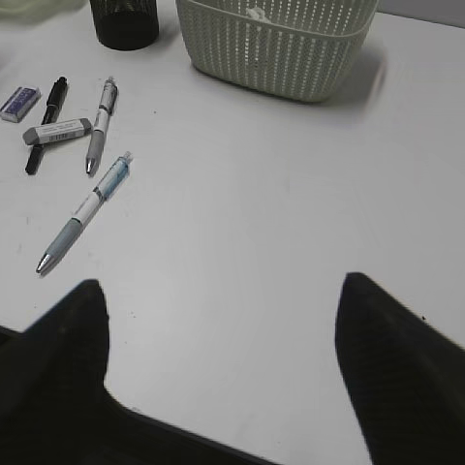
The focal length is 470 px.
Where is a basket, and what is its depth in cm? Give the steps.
Position in the image: (291, 48)
Edges: (187, 50), (357, 50)
Size in pixels = 357 - 187 = 170 px
True size: about 18.3 cm
Depth = focal length * true size / size in pixels = 470 * 18.3 / 170 = 50.6 cm
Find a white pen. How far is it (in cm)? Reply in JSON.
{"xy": [109, 91], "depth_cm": 50.7}
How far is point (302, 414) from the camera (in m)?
0.315
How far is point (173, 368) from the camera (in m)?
0.332
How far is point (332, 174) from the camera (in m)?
0.452
